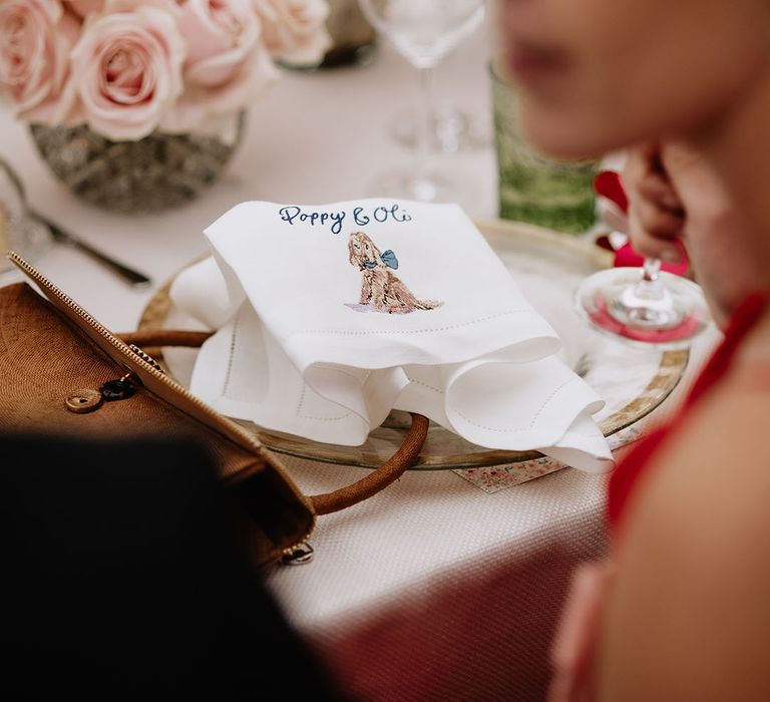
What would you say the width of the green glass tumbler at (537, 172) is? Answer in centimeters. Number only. 6.9
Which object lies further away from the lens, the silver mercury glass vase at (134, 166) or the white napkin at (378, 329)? silver mercury glass vase
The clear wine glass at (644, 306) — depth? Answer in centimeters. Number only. 95.5
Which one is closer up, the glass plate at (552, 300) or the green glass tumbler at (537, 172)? glass plate
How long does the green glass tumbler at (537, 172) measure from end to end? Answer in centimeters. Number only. 13.2
